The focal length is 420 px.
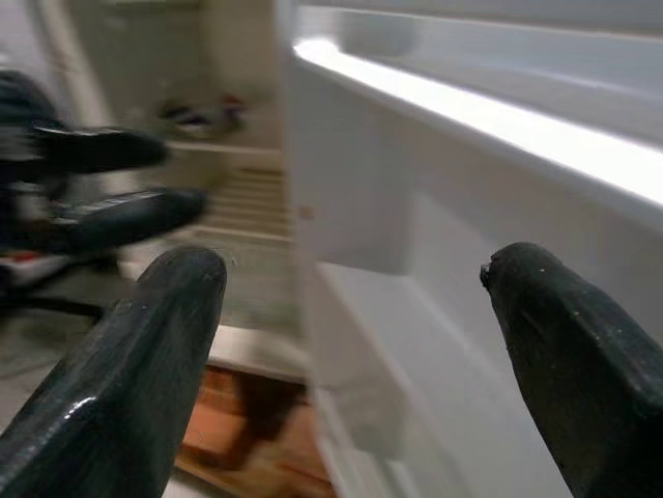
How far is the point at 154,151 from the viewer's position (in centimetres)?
29.9

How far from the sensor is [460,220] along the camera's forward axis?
0.296 m

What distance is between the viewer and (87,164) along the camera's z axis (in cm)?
27.4

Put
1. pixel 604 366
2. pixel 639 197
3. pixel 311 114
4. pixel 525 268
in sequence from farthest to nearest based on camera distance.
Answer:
1. pixel 311 114
2. pixel 639 197
3. pixel 525 268
4. pixel 604 366

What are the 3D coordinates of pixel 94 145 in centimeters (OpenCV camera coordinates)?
(-15.7, -6.5, 27.4)

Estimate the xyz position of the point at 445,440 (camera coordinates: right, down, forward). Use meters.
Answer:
(0.073, 0.125, 0.261)

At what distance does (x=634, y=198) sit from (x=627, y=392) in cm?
7.6

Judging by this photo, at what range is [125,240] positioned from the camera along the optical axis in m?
0.211

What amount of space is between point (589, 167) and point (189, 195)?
0.625ft

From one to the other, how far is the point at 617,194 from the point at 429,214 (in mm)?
227

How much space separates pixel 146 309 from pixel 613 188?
125mm

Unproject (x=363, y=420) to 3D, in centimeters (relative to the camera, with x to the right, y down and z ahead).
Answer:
(4.5, 24.4, 56.8)

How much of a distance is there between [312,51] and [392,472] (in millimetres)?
500

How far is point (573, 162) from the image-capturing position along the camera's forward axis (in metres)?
0.130

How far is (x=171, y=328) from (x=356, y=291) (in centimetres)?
33.2

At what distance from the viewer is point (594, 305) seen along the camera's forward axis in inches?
2.68

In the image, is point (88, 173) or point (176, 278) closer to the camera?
point (176, 278)

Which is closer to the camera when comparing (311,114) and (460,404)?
(460,404)

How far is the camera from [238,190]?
885 mm

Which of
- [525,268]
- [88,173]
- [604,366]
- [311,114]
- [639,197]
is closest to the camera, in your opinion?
[604,366]

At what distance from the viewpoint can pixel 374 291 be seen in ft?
1.284

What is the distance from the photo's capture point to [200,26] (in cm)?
83.6
